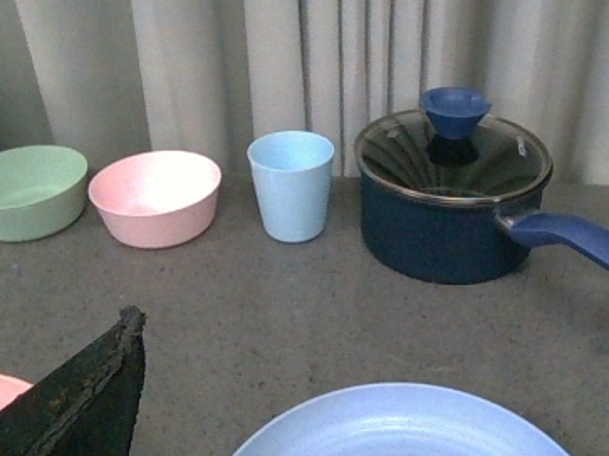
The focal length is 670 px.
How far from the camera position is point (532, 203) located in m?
0.52

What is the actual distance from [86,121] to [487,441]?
51.4 cm

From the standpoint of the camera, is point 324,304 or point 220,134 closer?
point 324,304

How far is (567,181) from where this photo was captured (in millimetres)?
695

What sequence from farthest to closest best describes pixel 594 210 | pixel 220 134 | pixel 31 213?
pixel 220 134 → pixel 594 210 → pixel 31 213

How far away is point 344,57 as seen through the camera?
625mm

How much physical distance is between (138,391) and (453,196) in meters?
0.42

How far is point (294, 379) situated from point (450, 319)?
130 millimetres

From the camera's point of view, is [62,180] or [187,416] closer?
[187,416]

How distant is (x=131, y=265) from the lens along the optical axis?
0.58 meters

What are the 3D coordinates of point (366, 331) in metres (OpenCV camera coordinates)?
(0.047, 0.077, 0.502)

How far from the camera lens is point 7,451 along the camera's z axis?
0.241 ft

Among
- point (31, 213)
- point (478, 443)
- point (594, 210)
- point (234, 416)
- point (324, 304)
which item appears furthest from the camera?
point (594, 210)

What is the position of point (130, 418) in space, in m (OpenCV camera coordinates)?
(-0.024, 0.026, 0.096)

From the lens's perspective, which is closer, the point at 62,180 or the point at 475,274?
the point at 475,274

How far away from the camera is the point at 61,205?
24.25 inches

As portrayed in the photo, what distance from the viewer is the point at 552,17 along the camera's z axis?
1.942ft

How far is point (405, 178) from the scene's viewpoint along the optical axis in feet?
1.74

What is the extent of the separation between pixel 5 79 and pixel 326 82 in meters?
0.34

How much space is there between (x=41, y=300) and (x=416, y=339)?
11.64 inches

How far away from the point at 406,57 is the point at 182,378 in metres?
0.35

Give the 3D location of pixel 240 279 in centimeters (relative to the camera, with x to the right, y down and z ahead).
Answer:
(-5.2, 4.2, 56.0)

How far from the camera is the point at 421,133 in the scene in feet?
1.93
